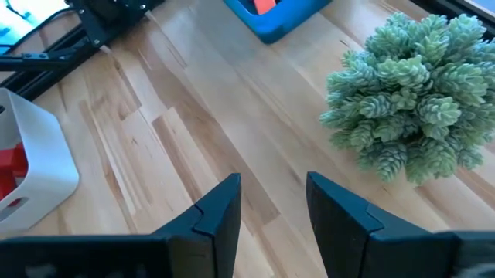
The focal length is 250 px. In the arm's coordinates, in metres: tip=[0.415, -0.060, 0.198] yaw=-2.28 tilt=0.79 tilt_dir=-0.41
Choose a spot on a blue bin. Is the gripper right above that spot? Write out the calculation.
Blue bin: at (272, 24)
Going straight down, the gripper lands at: (312, 218)
Offset right in the image ≈ -0.027 m
Offset up in the image ≈ 0.254 m
Image right, in the arm's axes = (cos(yaw), sin(yaw)) = (cos(-2.28), sin(-2.28)) = (-0.651, -0.759)
Image up, in the arm's axes = (-sin(yaw), cos(yaw)) = (0.759, -0.651)
Move = offset right * image right + offset up * image up = -0.027 * (-0.651, -0.759) + 0.254 * (0.759, -0.651) = (0.210, -0.145) m
Goal = tip + move = (0.415, -0.060) + (0.210, -0.145) = (0.625, -0.205) m
Length of the move = sqrt(0.210^2 + (-0.145)^2) = 0.255 m
Lined up (within 0.02 m)? 0.255 >= 0.02, so no
